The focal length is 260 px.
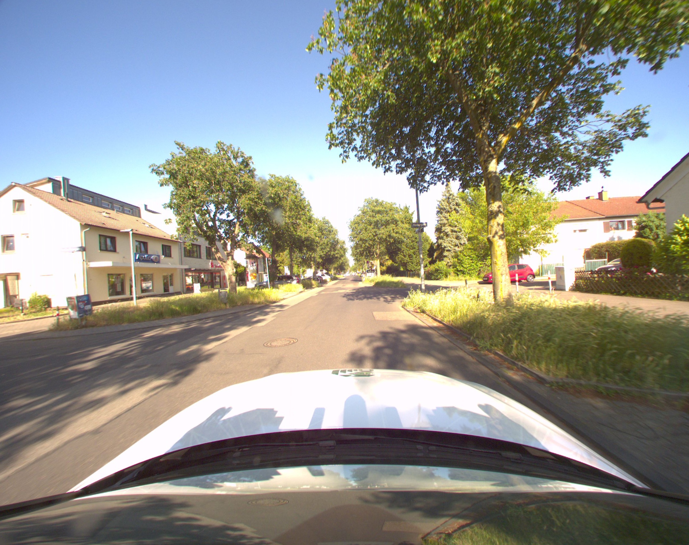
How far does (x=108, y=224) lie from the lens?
21.7 metres

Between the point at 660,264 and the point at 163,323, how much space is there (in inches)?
676

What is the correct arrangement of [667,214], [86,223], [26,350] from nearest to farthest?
[26,350] < [667,214] < [86,223]

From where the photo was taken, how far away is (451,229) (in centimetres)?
4308

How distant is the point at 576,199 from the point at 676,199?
2859 centimetres

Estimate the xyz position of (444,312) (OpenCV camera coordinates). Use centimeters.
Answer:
(276, 117, 747)

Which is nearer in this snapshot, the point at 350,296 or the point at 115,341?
the point at 115,341

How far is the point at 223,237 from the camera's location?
744 inches

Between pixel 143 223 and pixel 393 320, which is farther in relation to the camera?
pixel 143 223

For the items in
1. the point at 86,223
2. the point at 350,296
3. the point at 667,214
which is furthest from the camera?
the point at 86,223

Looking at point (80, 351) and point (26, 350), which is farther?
point (26, 350)

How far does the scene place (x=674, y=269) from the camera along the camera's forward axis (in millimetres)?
7601

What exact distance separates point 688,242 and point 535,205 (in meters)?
15.8

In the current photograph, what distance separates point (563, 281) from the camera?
1134 cm

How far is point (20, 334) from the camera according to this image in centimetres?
989

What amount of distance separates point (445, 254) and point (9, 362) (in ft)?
146

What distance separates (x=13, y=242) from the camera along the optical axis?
20844mm

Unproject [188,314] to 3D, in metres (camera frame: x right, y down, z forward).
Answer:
(-7.34, 1.97, 11.80)

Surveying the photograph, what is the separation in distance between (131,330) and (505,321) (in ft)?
38.4

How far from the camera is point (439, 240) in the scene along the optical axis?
45.0 meters

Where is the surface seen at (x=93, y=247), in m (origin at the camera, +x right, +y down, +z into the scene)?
(-19.68, -1.81, 19.85)

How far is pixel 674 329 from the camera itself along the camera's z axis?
3.64 meters

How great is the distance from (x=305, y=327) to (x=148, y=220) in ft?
107
